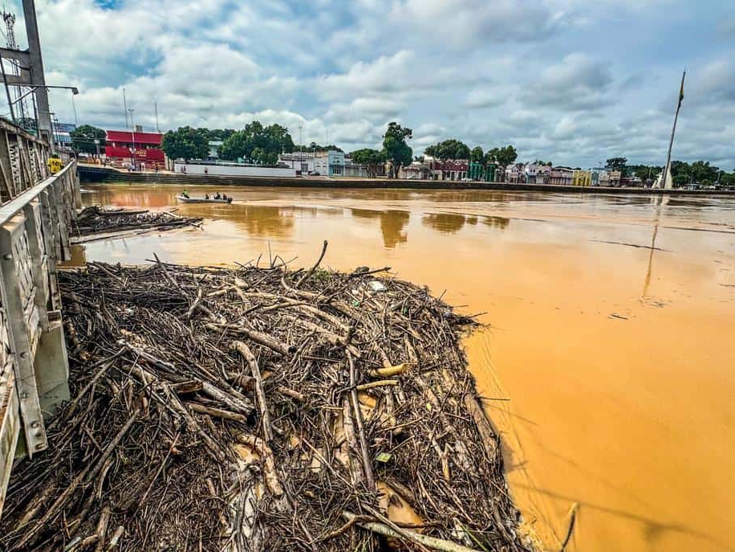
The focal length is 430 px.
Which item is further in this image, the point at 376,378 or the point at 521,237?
the point at 521,237

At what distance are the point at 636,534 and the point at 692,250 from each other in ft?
57.6

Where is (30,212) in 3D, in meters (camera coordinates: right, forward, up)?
(-2.73, 3.73, 0.52)

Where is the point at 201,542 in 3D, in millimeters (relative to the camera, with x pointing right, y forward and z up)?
(-1126, 3059, -1832)

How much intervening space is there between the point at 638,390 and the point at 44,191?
8809 mm

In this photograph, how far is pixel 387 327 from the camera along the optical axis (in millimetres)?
6315

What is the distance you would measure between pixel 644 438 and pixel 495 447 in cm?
203

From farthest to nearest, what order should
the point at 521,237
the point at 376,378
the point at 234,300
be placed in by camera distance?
the point at 521,237
the point at 234,300
the point at 376,378

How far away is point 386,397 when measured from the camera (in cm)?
478

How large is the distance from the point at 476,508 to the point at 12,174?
8242 mm

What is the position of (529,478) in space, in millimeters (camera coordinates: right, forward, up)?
(1692, 4318, -2089)

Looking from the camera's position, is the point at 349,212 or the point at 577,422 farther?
the point at 349,212

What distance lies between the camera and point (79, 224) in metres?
16.9

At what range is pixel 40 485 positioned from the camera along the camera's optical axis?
122 inches

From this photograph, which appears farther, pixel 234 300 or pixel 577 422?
pixel 234 300

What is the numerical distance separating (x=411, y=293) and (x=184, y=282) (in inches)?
155

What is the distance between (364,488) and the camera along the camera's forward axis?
360cm

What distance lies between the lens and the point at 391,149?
68.4m

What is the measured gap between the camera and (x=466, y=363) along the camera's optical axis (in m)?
6.31

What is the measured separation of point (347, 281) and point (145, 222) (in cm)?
1305

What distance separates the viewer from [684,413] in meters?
5.40

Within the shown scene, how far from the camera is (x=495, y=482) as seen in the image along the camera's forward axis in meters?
3.99

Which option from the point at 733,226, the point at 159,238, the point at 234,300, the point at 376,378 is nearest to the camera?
the point at 376,378
